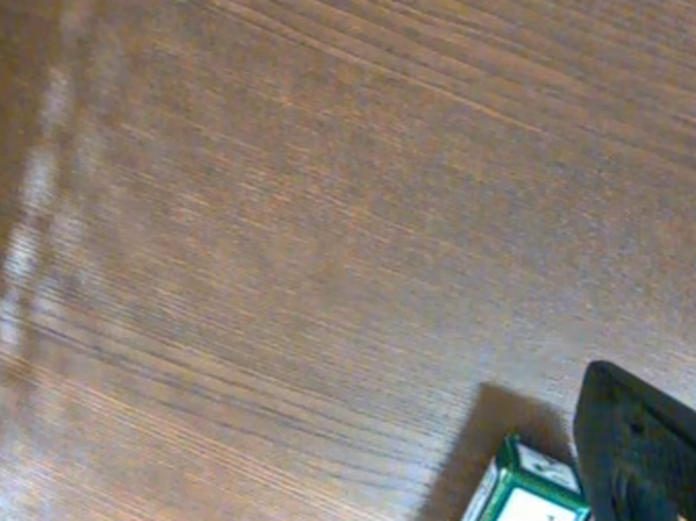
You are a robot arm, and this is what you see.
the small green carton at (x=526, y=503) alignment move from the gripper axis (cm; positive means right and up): [9.1, -15.0]
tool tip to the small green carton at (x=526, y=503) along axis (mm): 97
